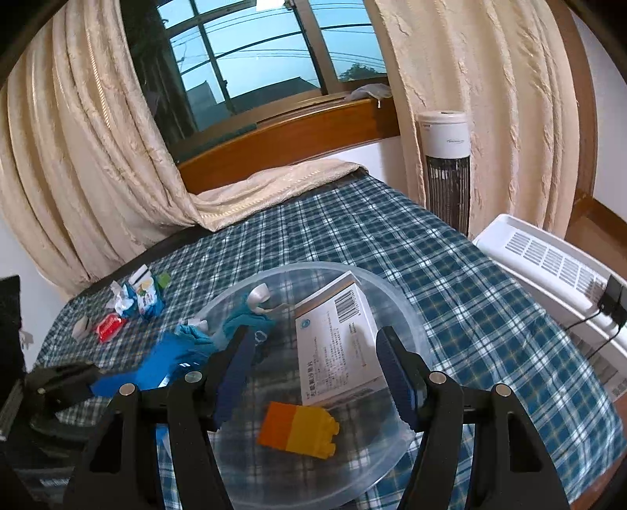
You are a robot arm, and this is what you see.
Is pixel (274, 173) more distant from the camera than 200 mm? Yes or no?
Yes.

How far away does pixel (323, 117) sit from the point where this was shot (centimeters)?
About 49.1 cm.

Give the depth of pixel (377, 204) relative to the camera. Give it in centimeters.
About 36.7 cm.

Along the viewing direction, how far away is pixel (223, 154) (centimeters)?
About 49.0 cm.

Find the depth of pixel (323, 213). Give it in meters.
About 0.402 m.

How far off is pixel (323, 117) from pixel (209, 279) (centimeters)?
About 43.7 cm.

